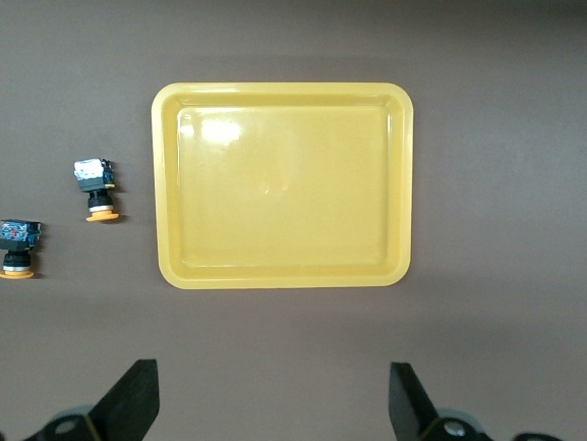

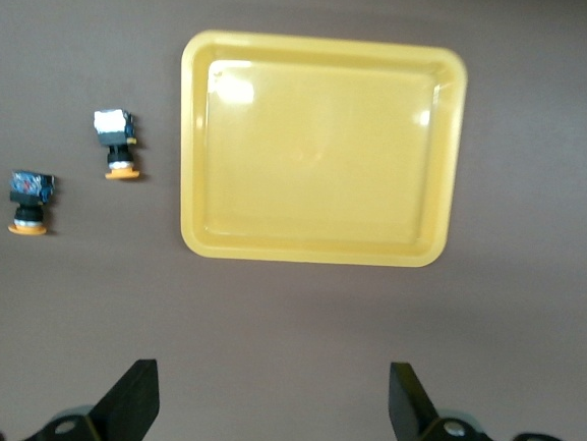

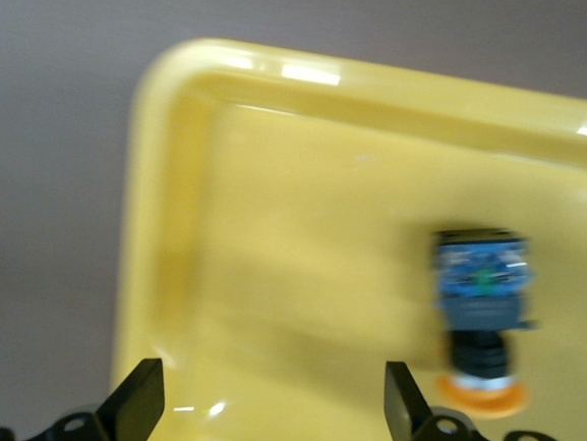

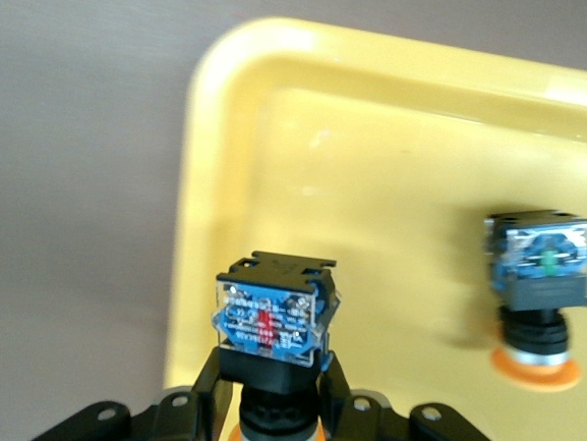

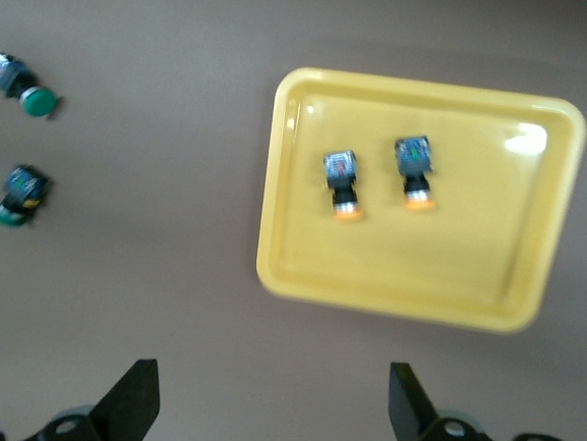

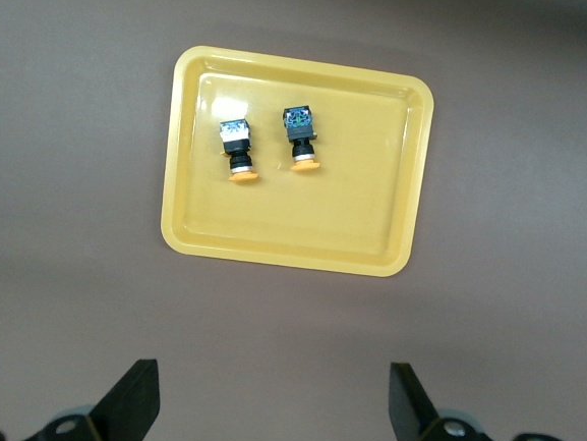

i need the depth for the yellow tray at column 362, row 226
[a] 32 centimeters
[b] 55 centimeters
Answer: b
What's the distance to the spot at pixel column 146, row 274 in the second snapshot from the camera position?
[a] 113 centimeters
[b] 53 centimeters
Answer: b
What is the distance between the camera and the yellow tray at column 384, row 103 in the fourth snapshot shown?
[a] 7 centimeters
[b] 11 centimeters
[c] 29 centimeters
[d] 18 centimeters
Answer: d
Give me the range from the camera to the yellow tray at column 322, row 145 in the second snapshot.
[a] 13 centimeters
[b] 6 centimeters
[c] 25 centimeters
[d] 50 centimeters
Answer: d
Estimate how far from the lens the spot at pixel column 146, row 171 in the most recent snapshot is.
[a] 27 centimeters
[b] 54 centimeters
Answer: b
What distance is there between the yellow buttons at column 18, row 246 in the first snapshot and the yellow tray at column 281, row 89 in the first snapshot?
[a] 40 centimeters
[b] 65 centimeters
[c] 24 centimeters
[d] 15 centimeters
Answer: a
